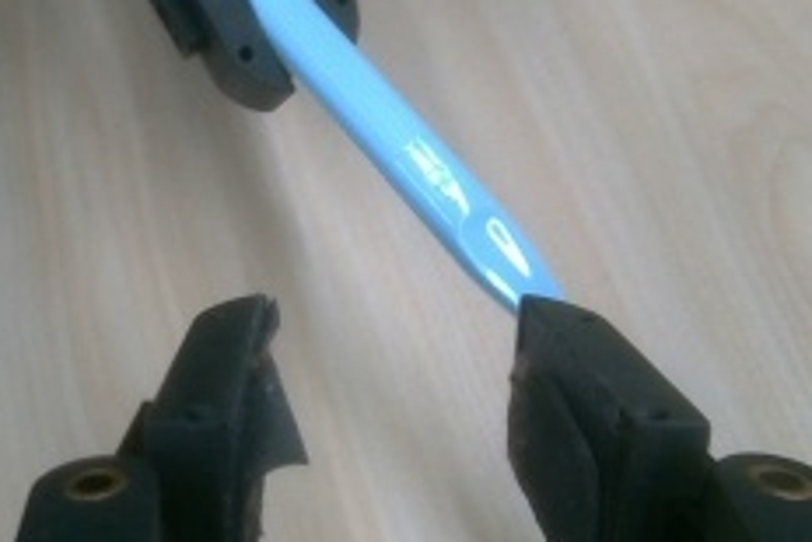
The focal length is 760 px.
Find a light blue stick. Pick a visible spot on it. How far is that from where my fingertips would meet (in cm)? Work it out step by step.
Where the fingertips would meet: pixel (384, 348), depth ≈ 11.2 cm
Light blue stick: pixel (393, 138), depth ≈ 13.8 cm
Forward = object depth − fingertip depth = 13.8 − 11.2 = 2.6 cm
Right of the fingertips ≈ 0.4 cm
Down from the fingertips ≈ -3.7 cm
Straight-line distance = √(forward² + right² + down²) = √(2.6² + 0.4² + (-3.7)²) = 4.5 cm
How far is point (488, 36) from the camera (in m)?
0.230
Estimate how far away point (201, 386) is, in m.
0.078
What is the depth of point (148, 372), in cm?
19.5
